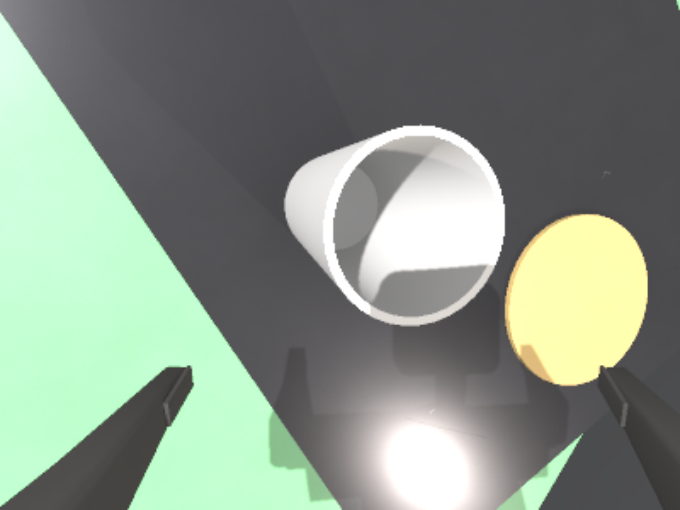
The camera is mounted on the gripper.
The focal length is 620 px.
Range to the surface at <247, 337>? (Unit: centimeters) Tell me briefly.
Close to 28.3 cm.
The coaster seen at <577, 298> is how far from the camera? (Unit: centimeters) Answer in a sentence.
I'd estimate 33.7 cm.
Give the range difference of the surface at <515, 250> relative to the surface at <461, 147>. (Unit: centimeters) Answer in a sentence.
The surface at <515, 250> is farther by 12.1 cm.
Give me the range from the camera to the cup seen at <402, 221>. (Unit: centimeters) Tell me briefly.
Close to 26.9 cm.
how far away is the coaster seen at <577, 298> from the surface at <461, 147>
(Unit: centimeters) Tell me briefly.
Somewhere around 17.4 cm.
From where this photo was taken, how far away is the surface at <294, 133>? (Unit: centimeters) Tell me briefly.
Looks like 27.5 cm.
